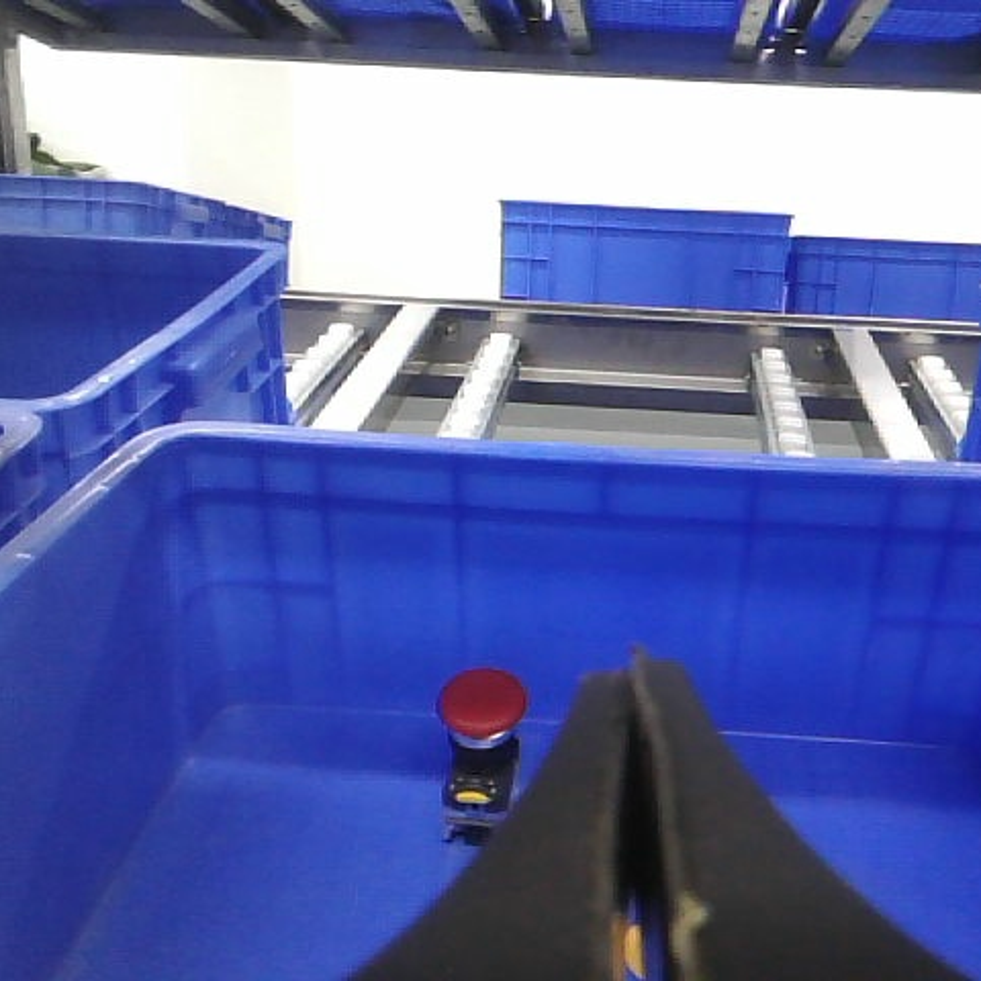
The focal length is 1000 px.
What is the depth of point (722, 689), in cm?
49.5
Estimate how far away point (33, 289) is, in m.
0.751
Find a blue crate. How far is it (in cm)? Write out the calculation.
Pixel: (567, 254)
Edges: (503, 249), (785, 264)
Apparent size = √((785 - 503)² + (264 - 249)²) = 282 px
True size ≈ 35.8 cm
Distance from the camera = focal length · true size / apparent size = 1000 · 35.8 / 282 = 127.0 cm
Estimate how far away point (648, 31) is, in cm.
161.3
